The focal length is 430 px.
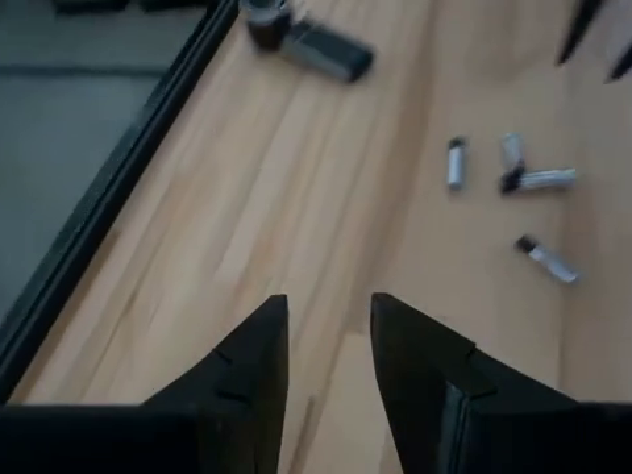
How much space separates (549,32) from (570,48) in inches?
9.83

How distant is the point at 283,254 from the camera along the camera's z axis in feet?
1.159

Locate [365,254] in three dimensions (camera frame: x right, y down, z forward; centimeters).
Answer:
(3.8, 1.4, 34.0)

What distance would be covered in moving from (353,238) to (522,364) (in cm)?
14.6

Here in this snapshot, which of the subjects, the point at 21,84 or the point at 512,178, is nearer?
the point at 512,178

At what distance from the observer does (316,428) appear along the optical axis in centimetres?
27.7

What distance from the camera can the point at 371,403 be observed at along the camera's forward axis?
0.919ft

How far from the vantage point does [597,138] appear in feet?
1.180

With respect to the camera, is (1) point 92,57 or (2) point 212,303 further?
(1) point 92,57

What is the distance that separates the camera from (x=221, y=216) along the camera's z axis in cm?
38.8

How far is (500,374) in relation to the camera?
0.067m

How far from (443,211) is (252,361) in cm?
30.4

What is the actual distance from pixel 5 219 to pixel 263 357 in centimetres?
205.4

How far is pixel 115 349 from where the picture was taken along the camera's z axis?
33.3 cm

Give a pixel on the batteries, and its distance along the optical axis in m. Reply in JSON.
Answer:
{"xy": [548, 258], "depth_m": 0.306}

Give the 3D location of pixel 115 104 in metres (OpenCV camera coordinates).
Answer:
(-0.951, -0.627, 1.948)

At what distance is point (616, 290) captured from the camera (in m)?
0.293

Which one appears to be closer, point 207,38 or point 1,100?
point 207,38
